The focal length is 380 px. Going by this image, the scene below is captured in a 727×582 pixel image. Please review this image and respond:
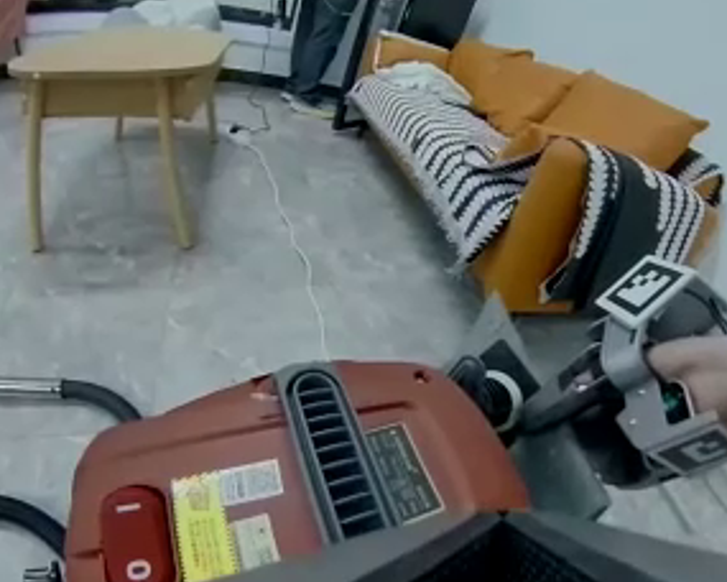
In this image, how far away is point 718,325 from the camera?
0.695 feet

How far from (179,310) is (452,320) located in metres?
0.67

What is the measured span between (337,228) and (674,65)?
129.5 cm

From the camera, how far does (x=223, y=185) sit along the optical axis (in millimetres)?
1402

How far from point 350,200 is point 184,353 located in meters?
0.88

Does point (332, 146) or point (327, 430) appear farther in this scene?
point (332, 146)

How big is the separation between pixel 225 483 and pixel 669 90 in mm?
1563

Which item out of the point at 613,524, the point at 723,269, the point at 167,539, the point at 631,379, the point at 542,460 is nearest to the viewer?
the point at 167,539

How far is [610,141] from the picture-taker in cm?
94.8

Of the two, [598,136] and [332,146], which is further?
[332,146]

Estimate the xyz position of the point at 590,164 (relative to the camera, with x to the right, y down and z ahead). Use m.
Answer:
(0.401, -0.246, 0.618)

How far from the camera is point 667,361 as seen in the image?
0.670 feet

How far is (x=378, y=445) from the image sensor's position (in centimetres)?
21.7

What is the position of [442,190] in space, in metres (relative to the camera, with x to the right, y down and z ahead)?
(0.198, -0.269, 1.005)

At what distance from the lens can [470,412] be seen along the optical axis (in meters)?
0.24

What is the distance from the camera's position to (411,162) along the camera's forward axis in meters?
1.20

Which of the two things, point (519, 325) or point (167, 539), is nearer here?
point (167, 539)

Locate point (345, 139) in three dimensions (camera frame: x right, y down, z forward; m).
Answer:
(-0.117, -0.799, 2.070)

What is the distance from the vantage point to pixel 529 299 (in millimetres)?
815

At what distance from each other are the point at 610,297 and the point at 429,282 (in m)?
0.89

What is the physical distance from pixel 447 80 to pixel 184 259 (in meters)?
1.29

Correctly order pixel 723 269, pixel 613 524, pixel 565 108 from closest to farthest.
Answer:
pixel 613 524, pixel 723 269, pixel 565 108

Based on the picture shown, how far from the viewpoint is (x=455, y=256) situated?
131.3 centimetres
